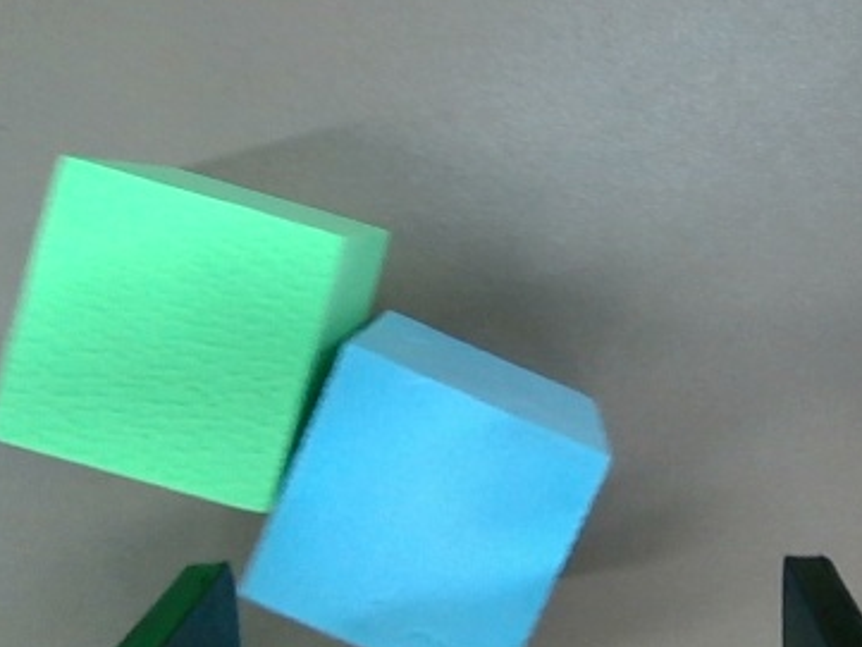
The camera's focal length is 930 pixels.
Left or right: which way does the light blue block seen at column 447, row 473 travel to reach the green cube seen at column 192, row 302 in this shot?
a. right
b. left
b
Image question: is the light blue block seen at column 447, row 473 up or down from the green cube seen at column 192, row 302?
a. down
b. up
a
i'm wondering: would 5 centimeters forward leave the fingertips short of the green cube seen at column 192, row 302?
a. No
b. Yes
a
